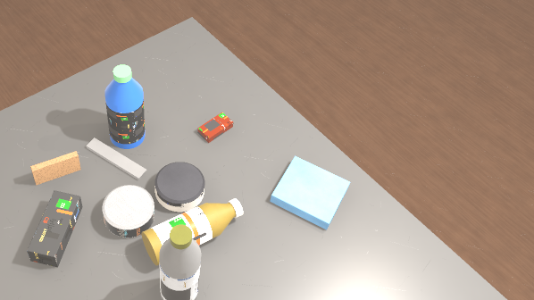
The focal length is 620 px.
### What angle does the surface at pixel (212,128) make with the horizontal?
approximately 0°

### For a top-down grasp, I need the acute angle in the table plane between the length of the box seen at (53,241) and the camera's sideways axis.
approximately 81°

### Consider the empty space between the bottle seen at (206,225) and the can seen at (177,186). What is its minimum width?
approximately 0.6 inches

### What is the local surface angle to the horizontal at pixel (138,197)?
approximately 0°

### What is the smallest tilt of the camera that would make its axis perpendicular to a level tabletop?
approximately 37°

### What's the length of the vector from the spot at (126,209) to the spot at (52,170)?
approximately 6.1 inches

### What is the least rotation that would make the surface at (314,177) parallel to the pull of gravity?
approximately 90°

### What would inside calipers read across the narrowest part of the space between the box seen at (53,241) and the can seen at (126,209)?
approximately 1.5 inches

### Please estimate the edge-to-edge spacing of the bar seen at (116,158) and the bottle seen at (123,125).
approximately 0.5 inches

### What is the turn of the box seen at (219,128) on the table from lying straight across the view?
approximately 45°

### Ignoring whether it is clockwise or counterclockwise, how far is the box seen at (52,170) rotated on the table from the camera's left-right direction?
approximately 29°

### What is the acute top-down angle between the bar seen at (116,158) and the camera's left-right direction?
approximately 31°

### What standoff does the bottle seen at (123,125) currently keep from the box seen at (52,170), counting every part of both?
approximately 2.9 inches

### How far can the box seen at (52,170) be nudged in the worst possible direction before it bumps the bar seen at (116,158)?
approximately 1.4 inches

